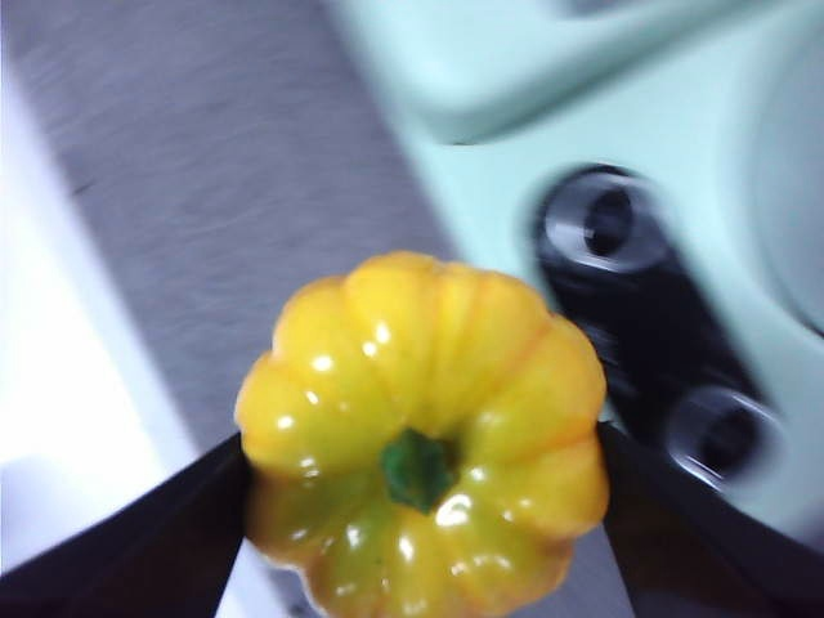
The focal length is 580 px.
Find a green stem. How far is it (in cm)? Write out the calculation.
Position in the image: (415, 470)
Edge pixels: (378, 457), (454, 482)
Size in pixels = √((454 - 378)² + (482 - 457)²) = 80 px
Actual size ≈ 1.3 cm
Distance from the camera = focal length · actual size / size in pixels = 580 · 1.3 / 80 = 9.4 cm
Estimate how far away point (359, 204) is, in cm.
27.4
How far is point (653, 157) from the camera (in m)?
0.214
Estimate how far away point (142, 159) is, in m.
0.279
